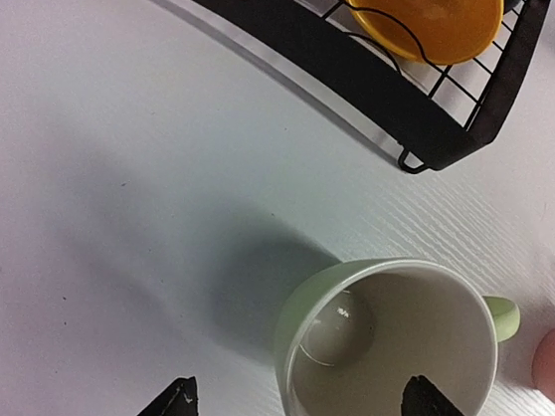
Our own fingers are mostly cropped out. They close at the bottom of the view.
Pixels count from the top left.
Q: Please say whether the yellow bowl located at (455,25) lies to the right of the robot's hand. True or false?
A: true
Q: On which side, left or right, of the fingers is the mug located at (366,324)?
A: right
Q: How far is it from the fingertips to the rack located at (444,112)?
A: 13.5 cm
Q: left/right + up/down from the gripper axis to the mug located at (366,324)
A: right 4.0 cm / down 5.3 cm
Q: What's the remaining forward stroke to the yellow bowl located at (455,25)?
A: 14.8 cm
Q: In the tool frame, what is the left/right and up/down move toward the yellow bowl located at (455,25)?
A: right 9.6 cm / up 12.5 cm
